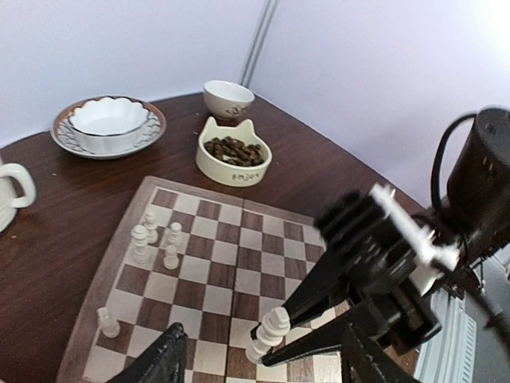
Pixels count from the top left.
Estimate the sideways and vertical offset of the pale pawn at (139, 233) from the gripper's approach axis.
Left by 11.7 centimetres, then down by 3.7 centimetres
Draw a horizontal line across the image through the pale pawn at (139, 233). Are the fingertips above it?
No
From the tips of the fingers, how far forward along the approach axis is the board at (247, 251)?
Roughly 19.7 centimetres
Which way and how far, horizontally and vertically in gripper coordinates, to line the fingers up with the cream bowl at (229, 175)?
Left by 5.6 centimetres, then down by 5.0 centimetres
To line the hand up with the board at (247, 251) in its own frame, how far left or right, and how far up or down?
Left by 2.1 centimetres, then down by 9.9 centimetres
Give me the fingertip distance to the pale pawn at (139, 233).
Roughly 18.0 centimetres
